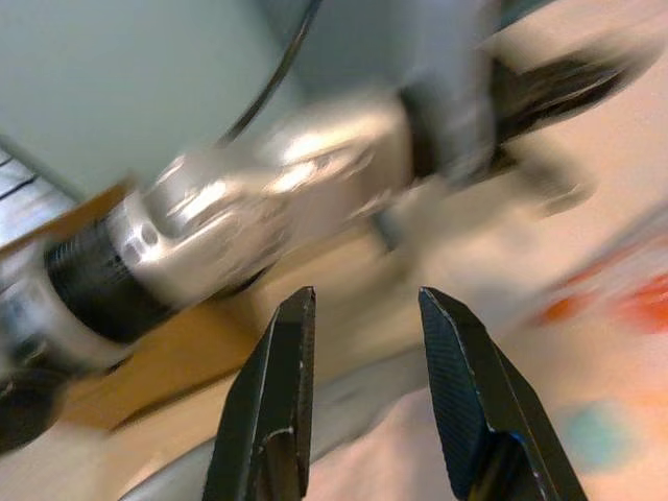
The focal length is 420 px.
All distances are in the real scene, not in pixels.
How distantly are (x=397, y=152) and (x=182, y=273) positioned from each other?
0.103m

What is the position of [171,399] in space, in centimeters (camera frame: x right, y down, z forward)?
(-33.4, 31.5, 87.1)

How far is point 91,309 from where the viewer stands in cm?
17.4

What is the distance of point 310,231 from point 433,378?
0.105 m

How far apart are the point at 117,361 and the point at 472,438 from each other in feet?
0.598

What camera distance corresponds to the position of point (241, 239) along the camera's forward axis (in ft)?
0.562

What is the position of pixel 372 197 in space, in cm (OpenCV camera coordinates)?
(1.7, -2.2, 19.3)

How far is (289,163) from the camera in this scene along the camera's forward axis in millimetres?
170

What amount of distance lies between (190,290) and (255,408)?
119 mm

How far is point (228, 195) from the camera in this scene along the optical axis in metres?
0.162

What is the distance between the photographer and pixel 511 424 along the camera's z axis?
0.222ft

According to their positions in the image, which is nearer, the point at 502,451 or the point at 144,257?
the point at 502,451

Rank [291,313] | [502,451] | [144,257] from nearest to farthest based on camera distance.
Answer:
1. [502,451]
2. [291,313]
3. [144,257]

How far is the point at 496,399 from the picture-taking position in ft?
0.232

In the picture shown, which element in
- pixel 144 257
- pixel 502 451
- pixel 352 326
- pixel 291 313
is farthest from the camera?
pixel 352 326

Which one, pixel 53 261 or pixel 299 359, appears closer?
pixel 299 359

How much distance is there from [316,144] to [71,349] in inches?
5.23

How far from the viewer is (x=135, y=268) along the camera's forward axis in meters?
0.167

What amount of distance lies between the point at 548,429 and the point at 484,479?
14mm

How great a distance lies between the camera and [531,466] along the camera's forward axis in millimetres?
63

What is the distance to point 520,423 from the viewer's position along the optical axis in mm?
68

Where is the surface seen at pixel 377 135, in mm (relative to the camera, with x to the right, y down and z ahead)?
(18, -46, 176)

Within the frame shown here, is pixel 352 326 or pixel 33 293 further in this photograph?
pixel 352 326
